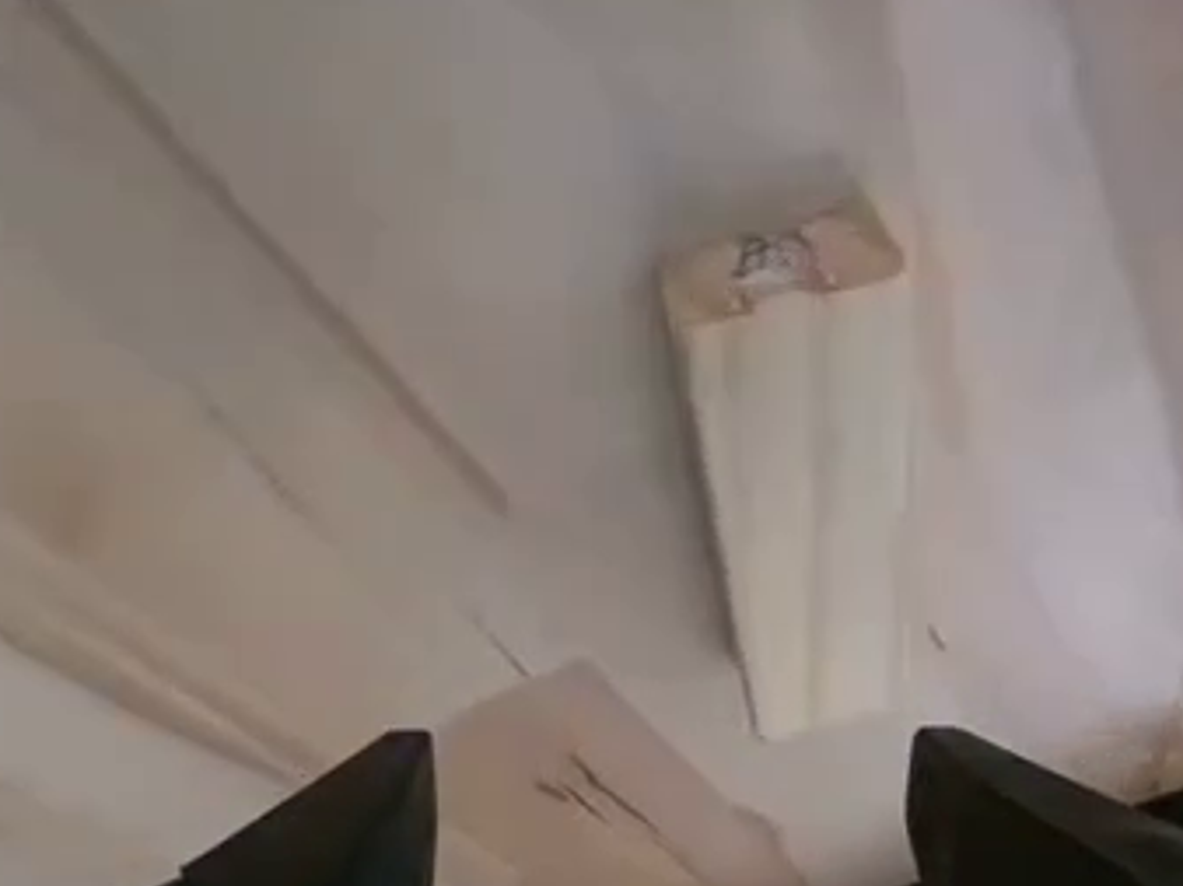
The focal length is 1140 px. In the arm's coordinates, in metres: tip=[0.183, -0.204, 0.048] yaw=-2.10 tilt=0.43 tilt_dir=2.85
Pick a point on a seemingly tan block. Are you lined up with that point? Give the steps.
Seemingly tan block: pixel (803, 471)
Where the gripper would land: (626, 442)
Offset right in the picture: about 0.019 m
Offset up in the picture: about 0.005 m, ignoring height (the point only appears below the landing spot because of the viewpoint)
Picture right, in the arm's axes = (cos(yaw), sin(yaw)) = (cos(-2.10), sin(-2.10)) = (-0.505, -0.863)
Picture up, in the arm's axes = (-sin(yaw), cos(yaw)) = (0.863, -0.505)
Move = offset right * picture right + offset up * picture up = 0.019 * (-0.505, -0.863) + 0.005 * (0.863, -0.505) = (-0.005, -0.019) m
Goal = tip + move = (0.183, -0.204) + (-0.005, -0.019) = (0.178, -0.223) m
Distance to move = sqrt((-0.005)^2 + (-0.019)^2) = 0.01965 m
Lined up (within 0.02 m)? 0.01965 < 0.02, so yes
